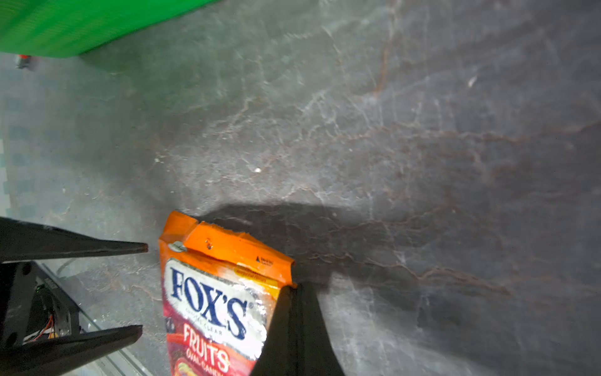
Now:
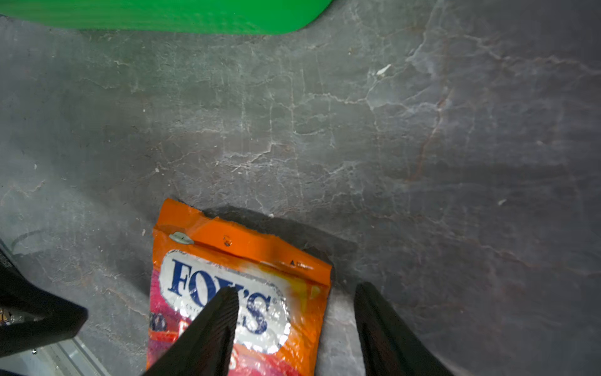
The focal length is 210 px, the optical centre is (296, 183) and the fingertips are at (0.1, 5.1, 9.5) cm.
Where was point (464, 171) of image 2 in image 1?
[428, 63]
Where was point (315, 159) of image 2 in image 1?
[287, 101]
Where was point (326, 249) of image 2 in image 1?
[311, 187]
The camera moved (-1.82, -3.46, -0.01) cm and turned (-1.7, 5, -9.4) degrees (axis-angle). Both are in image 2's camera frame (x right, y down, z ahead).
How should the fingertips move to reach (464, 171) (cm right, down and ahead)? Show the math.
Match in image 1: (428, 63)
Lens distortion: small, but non-square pixels can throw off triangulation
Depth ≈ 8.9 cm
Right of the camera = (x − centre x) × depth ÷ focal length = (464 − 296) × 8.9 ÷ 210 = 7.1 cm
Down from the camera = (y − centre y) × depth ÷ focal length = (171 − 183) × 8.9 ÷ 210 = -0.5 cm
Offset = (right, down, depth) − fingertips = (7.1, -0.5, 8.9) − (0.1, 5.1, 9.5) = (7.0, -5.6, -0.6) cm
Would closing now pinch that exact spot? no
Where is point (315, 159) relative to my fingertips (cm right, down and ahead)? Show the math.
Match in image 1: (287, 101)
Lens distortion: small, but non-square pixels can throw off triangulation
Depth ≈ 11.5 cm
Right of the camera = (x − centre x) × depth ÷ focal length = (315 − 296) × 11.5 ÷ 210 = 1.0 cm
Down from the camera = (y − centre y) × depth ÷ focal length = (159 − 183) × 11.5 ÷ 210 = -1.3 cm
Offset = (right, down, depth) − fingertips = (1.0, -1.3, 11.5) − (0.1, 5.1, 9.5) = (0.9, -6.4, 2.0) cm
Would closing now pinch that exact spot? no
